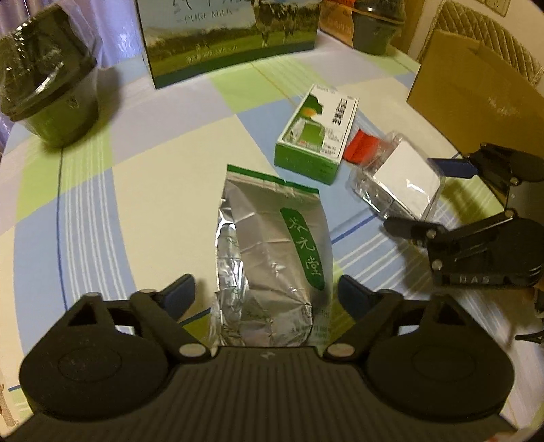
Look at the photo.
spatial distance the point at (317, 323) to the point at (182, 170) (centimetres): 17
spatial distance the point at (288, 44) to the point at (140, 19) (centimetres): 23
spatial distance the point at (434, 61) to the point at (348, 205) (centimetres): 24
camera range to the point at (182, 170) (centimetres): 22
the point at (140, 19) vs the point at (317, 323) depth delta (centimetres): 7
more distant of the point at (288, 44) / the point at (434, 61): point at (288, 44)
farther item, the point at (273, 21) vs the point at (348, 205): point at (273, 21)
